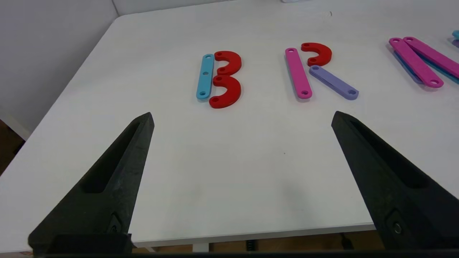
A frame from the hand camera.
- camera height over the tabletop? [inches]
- 8.6 inches
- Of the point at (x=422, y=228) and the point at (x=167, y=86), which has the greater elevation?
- the point at (x=422, y=228)
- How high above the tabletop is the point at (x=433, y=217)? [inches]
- 5.7 inches
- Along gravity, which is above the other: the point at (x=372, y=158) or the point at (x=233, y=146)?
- the point at (x=372, y=158)
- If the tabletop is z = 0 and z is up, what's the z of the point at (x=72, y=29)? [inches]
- 1.5 inches
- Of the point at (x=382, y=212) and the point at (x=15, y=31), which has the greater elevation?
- the point at (x=382, y=212)
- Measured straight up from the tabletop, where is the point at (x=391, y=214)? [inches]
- 5.2 inches
